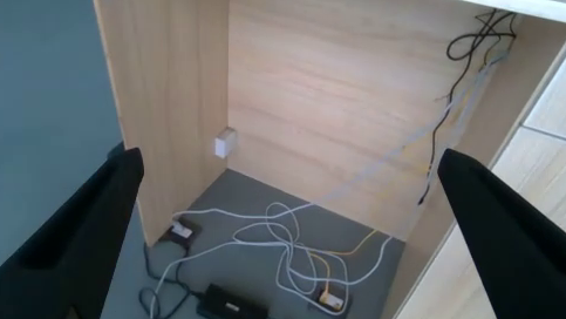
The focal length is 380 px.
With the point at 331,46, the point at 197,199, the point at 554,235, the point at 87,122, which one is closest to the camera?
the point at 554,235

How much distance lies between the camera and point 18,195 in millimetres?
1363

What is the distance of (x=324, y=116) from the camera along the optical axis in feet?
4.051

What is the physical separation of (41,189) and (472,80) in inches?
58.44

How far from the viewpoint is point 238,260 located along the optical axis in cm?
126.0

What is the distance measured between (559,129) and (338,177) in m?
0.842

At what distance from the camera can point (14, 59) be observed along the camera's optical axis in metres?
2.009

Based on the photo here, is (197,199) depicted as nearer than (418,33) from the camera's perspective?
No

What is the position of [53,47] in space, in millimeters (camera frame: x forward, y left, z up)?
(2104, 1294, 630)

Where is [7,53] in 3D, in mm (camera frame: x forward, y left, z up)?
(2040, 1515, 584)

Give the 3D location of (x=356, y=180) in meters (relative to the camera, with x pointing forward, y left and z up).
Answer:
(1.325, -0.251, -0.071)

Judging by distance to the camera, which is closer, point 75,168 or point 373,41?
point 373,41

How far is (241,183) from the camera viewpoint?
1498mm

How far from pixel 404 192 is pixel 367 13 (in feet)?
1.918

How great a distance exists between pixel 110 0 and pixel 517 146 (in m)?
0.724

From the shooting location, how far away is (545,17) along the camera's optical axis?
0.475 meters

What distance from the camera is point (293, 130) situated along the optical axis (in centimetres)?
131.6

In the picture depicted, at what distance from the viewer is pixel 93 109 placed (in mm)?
1760

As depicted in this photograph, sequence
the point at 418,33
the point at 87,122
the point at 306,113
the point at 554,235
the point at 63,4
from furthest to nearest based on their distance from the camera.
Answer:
1. the point at 63,4
2. the point at 87,122
3. the point at 306,113
4. the point at 418,33
5. the point at 554,235

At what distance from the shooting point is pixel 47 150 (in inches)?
60.95

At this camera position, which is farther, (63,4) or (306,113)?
(63,4)

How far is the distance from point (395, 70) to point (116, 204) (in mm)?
1061

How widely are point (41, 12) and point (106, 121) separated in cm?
125.8
